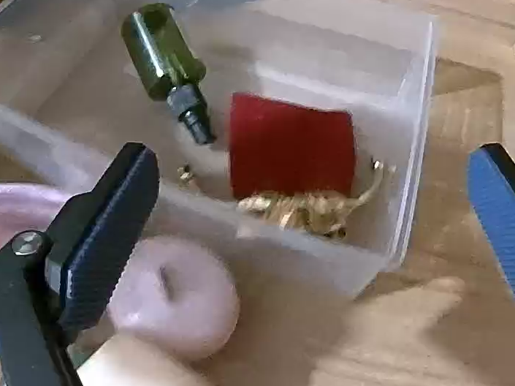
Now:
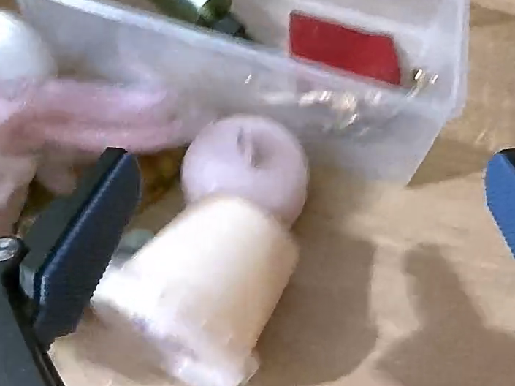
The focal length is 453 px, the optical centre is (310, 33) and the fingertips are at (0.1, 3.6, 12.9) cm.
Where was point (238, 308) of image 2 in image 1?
out of view
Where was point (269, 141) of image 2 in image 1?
[193, 269]
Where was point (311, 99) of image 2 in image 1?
[248, 205]
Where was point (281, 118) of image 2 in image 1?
[212, 233]
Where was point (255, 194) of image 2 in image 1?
[173, 335]
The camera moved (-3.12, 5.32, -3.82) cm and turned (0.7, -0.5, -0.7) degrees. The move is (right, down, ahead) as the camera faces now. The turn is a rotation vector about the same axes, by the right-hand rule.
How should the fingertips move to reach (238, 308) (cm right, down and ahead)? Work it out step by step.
Match in image 1: out of view, so can't triangulate
Depth by eye ~ 13.2 cm
Right of the camera ~ -2.4 cm
Down from the camera ~ 9.4 cm
Offset = (right, down, depth) - fingertips = (-2.4, 9.4, 13.2) - (0.1, 3.6, 12.9) = (-2.5, 5.8, 0.3) cm
If I closed now, would that point be between the fingertips? no
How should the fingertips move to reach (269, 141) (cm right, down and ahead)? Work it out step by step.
Match in image 1: (193, 269)
Lens distortion: too large to triangulate
Depth by eye ~ 20.8 cm
Right of the camera = (x - centre x) * depth / focal length = (269 - 310) * 20.8 / 453 = -1.9 cm
Down from the camera = (y - centre y) * depth / focal length = (141 - 33) * 20.8 / 453 = 5.0 cm
Offset = (right, down, depth) - fingertips = (-1.9, 5.0, 20.8) - (0.1, 3.6, 12.9) = (-2.0, 1.4, 7.9) cm
If I closed now, would that point be between the fingertips? no
